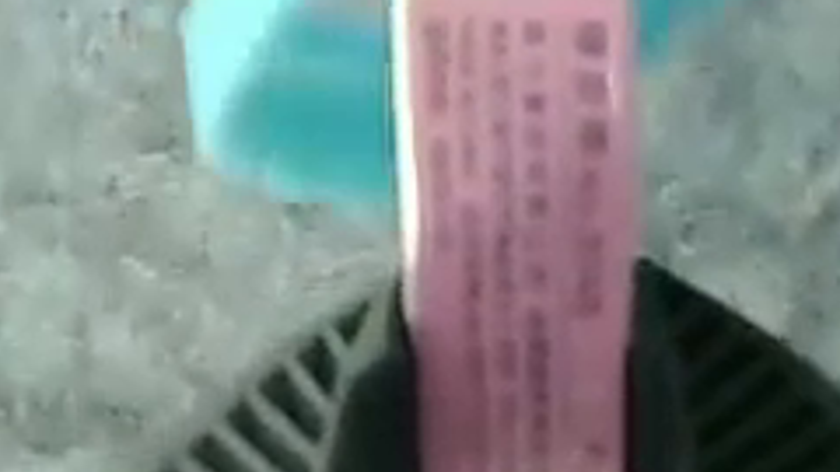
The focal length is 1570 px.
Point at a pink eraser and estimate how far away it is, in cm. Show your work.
Location: (516, 103)
Opposite edges: (404, 269), (631, 269)
Apparent span = 631 - 404 = 227 px
Real span ≈ 1.7 cm
Distance from the camera = focal length * real span / apparent span = 1570 * 1.7 / 227 = 11.8 cm
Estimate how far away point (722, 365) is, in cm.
11.9
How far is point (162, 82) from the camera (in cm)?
23.4
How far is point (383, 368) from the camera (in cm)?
11.7
